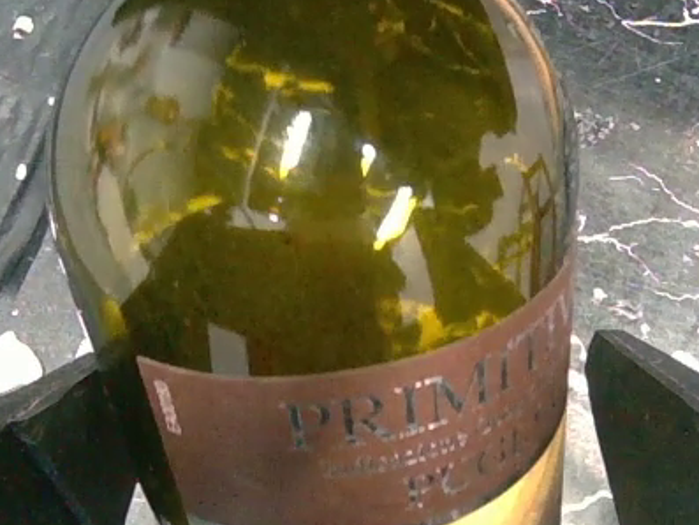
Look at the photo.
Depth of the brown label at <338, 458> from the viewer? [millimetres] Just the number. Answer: 91
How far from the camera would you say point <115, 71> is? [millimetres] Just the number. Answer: 90
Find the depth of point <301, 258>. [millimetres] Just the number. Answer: 82
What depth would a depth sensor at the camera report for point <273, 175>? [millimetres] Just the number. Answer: 81
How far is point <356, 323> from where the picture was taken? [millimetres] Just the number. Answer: 85
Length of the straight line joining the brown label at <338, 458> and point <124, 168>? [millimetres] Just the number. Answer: 42
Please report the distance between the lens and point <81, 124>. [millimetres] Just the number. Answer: 94
